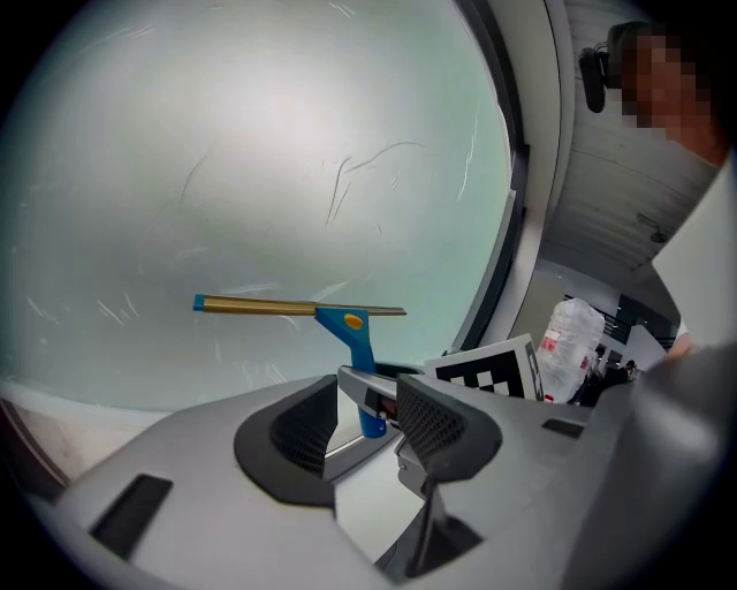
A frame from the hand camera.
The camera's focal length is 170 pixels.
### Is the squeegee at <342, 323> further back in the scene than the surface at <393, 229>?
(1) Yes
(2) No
(2)

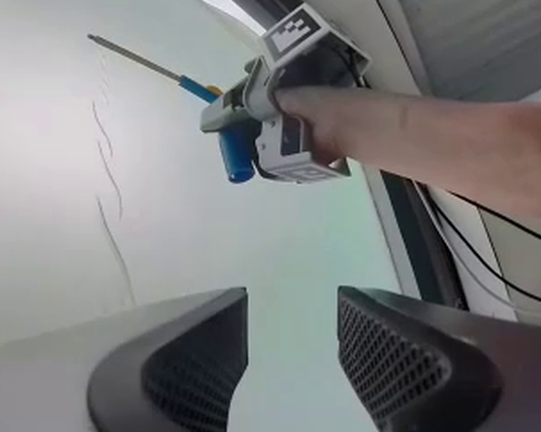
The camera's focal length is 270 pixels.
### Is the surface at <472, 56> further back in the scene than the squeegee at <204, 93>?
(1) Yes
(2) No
(1)

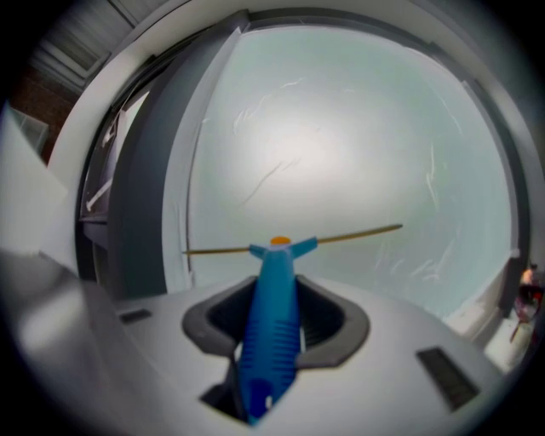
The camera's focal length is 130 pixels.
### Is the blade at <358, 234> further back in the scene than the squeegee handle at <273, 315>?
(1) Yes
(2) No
(1)

